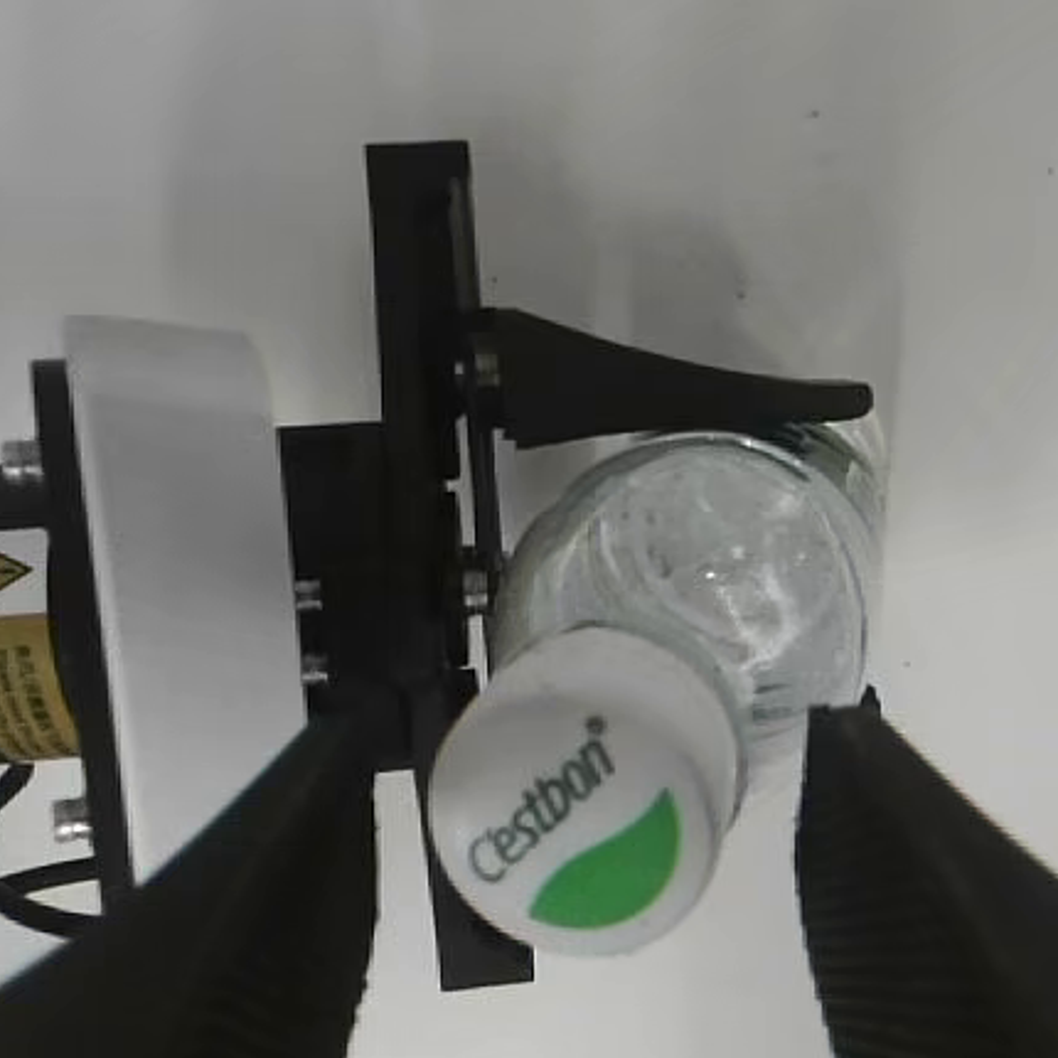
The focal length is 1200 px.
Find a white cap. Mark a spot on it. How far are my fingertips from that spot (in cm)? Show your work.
Where the fingertips would meet: at (590, 799), depth: about 12.1 cm
White cap: at (586, 776), depth: about 11.4 cm
Forward = object depth - fingertip depth = 11.4 - 12.1 = -0.7 cm
Right of the fingertips: about 0.0 cm
Down from the fingertips: about -0.4 cm
Total distance = sqrt(forward^2 + right^2 + down^2) = sqrt((-0.7)^2 + 0.0^2 + (-0.4)^2) = 0.8 cm
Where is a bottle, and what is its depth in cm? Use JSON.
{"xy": [685, 604], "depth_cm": 17.2}
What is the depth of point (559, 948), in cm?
11.9
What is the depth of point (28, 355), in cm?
32.6
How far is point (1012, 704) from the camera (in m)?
0.285
